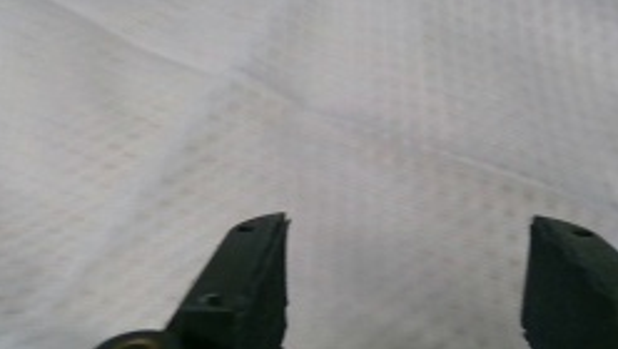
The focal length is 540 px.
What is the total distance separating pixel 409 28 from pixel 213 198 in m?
0.100

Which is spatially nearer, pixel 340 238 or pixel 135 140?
pixel 340 238

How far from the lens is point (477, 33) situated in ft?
0.670

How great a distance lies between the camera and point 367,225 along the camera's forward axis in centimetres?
16.6

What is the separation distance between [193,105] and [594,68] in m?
0.144

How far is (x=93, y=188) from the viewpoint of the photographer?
7.26 inches

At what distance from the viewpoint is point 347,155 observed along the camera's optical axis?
0.183 metres

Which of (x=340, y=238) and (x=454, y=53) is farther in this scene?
(x=454, y=53)

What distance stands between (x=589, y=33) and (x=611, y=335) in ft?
0.538

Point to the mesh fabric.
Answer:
(237, 128)

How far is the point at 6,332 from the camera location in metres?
0.158

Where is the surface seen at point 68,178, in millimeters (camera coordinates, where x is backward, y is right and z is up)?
(-187, -79, -2)

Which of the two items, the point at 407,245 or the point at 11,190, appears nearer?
the point at 407,245

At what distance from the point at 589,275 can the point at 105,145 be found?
163 mm

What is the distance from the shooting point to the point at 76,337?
0.156 m

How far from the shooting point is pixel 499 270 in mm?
154

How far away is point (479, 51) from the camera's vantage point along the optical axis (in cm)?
20.0

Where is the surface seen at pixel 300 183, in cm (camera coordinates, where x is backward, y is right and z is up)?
(-17.9, -0.2, -0.3)
